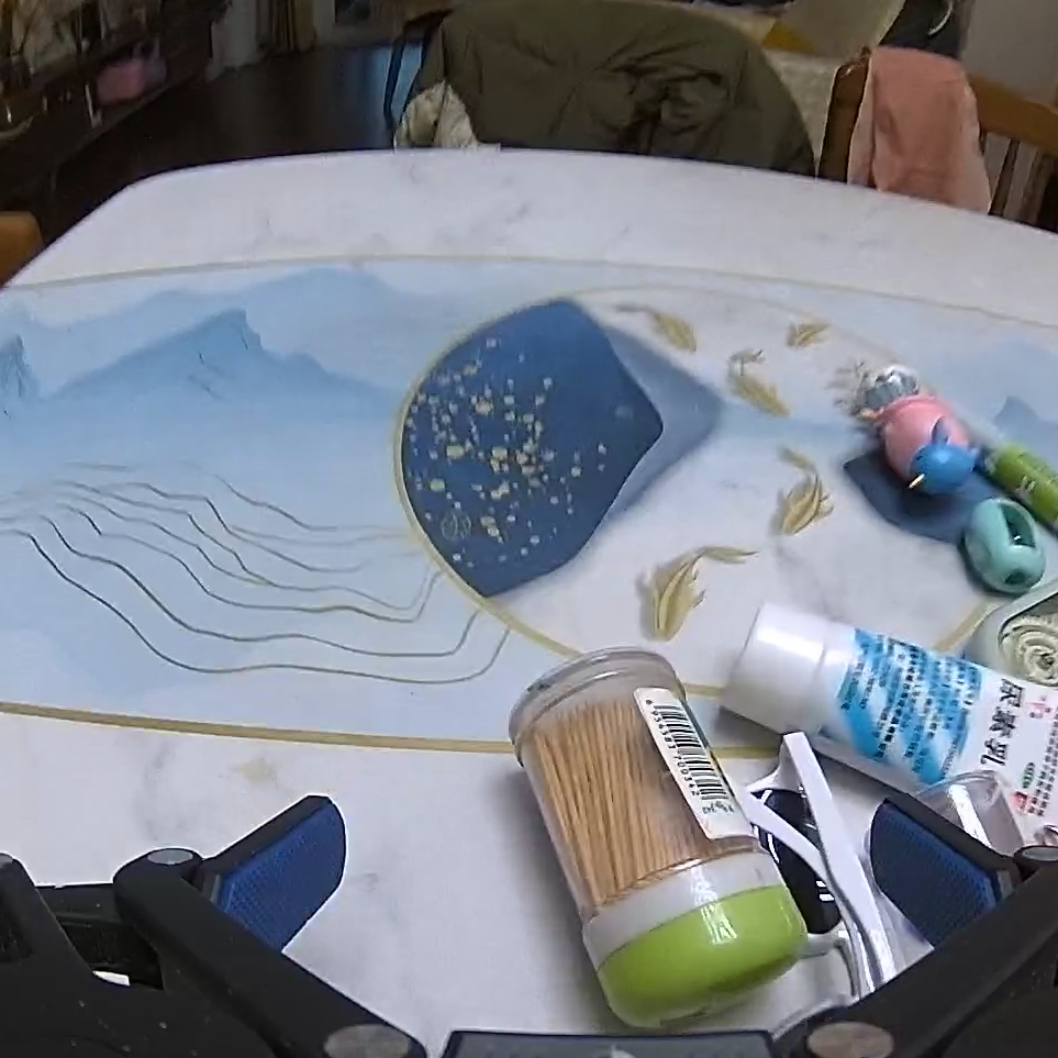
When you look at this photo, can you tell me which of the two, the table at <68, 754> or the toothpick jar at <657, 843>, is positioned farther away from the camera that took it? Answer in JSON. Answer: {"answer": "table"}
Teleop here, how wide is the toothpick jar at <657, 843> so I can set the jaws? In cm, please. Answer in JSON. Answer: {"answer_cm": 4.1}
